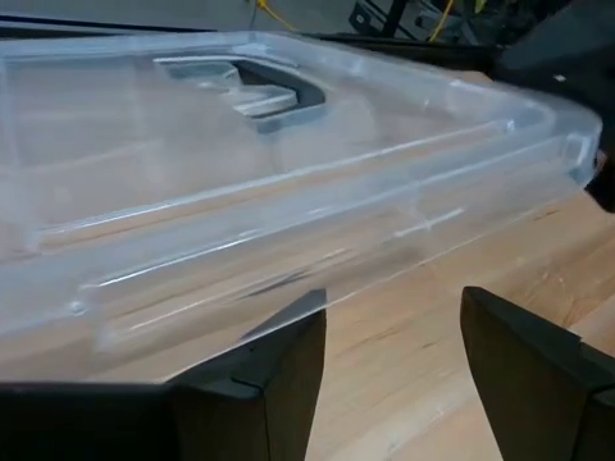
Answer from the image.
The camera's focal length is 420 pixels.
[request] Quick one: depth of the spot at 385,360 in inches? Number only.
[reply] 7.0
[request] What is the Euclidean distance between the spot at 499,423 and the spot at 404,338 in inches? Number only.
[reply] 4.3
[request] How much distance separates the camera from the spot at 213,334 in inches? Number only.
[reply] 6.6
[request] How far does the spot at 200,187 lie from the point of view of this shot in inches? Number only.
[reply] 8.6
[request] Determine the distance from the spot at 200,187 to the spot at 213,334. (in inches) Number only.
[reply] 3.3
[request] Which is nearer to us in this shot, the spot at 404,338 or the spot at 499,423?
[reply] spot at 499,423
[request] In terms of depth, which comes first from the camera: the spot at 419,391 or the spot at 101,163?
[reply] spot at 419,391
